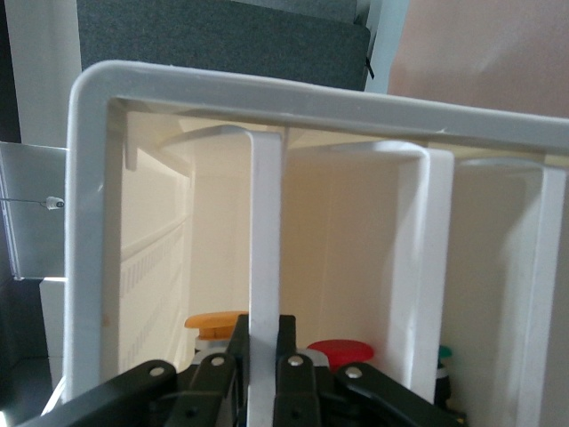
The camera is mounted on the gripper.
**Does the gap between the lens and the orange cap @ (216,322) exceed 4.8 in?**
yes

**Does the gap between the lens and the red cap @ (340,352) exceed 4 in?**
yes

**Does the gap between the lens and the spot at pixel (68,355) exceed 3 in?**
yes

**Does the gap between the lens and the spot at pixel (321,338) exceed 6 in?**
yes

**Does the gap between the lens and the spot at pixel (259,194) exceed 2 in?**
yes

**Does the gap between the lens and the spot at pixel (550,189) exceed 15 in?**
no

